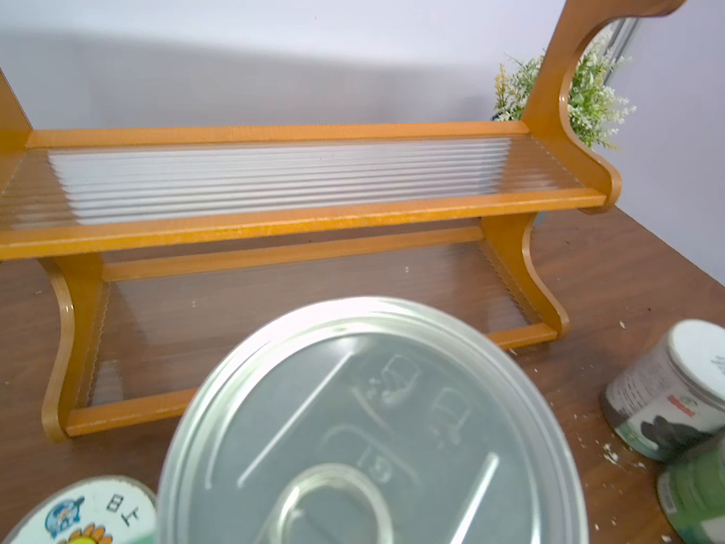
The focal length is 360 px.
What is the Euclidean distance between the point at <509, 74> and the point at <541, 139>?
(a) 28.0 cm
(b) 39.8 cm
a
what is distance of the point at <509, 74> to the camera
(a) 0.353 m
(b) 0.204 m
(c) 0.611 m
c
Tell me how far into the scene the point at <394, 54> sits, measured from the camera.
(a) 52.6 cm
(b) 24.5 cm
a
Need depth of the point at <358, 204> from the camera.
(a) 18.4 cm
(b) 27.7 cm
b
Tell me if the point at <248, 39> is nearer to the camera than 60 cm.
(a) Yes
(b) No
a
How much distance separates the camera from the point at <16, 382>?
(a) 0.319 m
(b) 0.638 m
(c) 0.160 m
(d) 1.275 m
a
